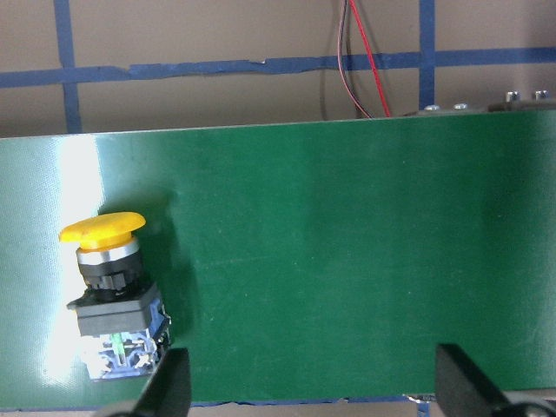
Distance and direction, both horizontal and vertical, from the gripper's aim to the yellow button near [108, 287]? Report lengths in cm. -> Left 9.3 centimetres / up 1.7 centimetres
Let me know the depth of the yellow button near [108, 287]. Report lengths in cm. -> 19.2 centimetres
